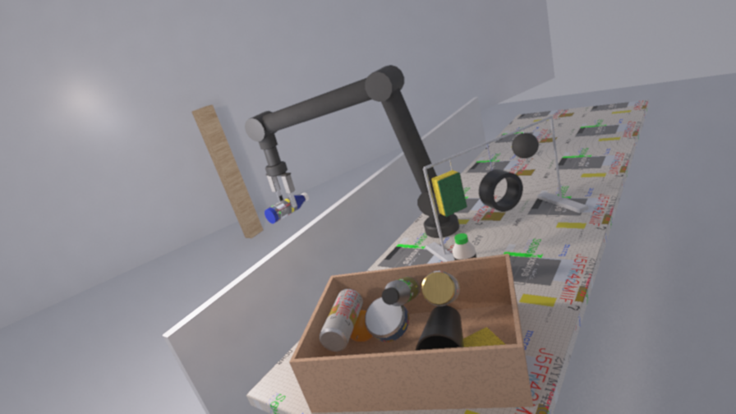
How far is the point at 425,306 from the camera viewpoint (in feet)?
3.154

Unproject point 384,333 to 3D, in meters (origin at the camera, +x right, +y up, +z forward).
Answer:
(0.032, -0.241, 0.851)

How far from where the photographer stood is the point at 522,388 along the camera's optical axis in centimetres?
67.9

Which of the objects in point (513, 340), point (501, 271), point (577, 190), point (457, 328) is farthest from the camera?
point (577, 190)

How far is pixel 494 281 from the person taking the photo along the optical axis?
0.900m

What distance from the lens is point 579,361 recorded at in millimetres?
1555

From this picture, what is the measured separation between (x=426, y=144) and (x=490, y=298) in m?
1.025

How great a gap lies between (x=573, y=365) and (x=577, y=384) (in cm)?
8.8

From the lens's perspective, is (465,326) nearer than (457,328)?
No

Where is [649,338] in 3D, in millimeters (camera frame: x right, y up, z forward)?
(985, -462, 1560)

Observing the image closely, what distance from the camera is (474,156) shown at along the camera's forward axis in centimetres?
222.7

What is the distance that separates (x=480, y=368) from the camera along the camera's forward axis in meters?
0.678

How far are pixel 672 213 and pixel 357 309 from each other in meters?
2.036

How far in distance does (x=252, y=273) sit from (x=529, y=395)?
71.7cm

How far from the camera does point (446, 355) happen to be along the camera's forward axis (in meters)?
0.681

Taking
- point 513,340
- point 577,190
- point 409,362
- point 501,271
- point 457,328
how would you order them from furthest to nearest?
1. point 577,190
2. point 501,271
3. point 513,340
4. point 457,328
5. point 409,362

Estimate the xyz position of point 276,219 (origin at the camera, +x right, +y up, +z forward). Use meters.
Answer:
(-0.303, -0.042, 1.476)

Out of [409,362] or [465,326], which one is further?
[465,326]

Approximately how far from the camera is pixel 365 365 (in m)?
0.725

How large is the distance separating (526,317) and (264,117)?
95.9 centimetres

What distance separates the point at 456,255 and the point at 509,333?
0.223 metres

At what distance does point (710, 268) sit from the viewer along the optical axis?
1794mm
